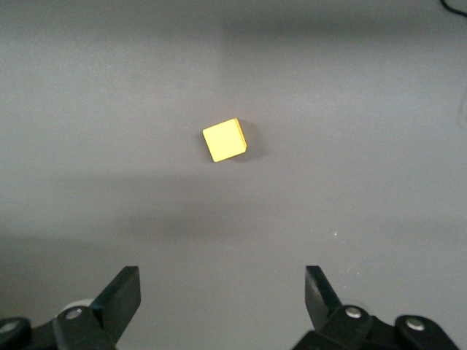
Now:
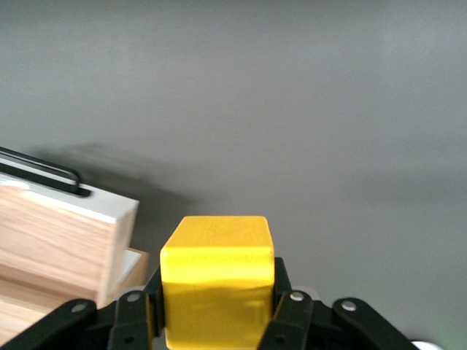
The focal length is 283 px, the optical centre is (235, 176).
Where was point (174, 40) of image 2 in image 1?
[13, 77]
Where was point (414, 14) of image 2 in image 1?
[246, 82]
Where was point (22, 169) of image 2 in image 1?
out of view
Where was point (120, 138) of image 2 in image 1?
out of view
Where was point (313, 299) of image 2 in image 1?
on the gripper
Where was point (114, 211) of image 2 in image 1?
out of view
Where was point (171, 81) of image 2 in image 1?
[9, 117]
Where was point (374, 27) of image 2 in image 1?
[209, 89]
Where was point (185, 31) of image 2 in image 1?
[24, 70]
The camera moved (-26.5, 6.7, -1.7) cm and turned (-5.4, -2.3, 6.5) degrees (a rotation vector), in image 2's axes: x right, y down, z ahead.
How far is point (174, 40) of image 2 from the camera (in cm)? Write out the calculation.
In image 1: (13, 77)
Lens distortion: small
Without the rotation = (13, 77) rotated by (5.4, 2.3, -6.5) degrees = (13, 75)
Disparity in x = 13 - 174 = -161 px
Pixels from centre = 13 - 235 = -222 px
Depth = (focal length * move right - pixels from centre * move ahead) / disparity = (283 * (-26.5) - (-222) * (-1.7)) / (-161) = (-7499.5 - 377.4) / (-161) = -7876.9 / (-161) = 48.9 cm
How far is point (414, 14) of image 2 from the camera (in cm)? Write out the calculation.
In image 1: (246, 82)
Lens distortion: small
Without the rotation = (246, 82) rotated by (5.4, 2.3, -6.5) degrees = (245, 50)
Disparity in x = 245 - 414 = -169 px
Pixels from centre = 245 - 235 = 10 px
Depth = (focal length * move right - pixels from centre * move ahead) / disparity = (283 * (-26.5) - 10 * (-1.7)) / (-169) = (-7499.5 - (-17)) / (-169) = -7482.5 / (-169) = 44.3 cm
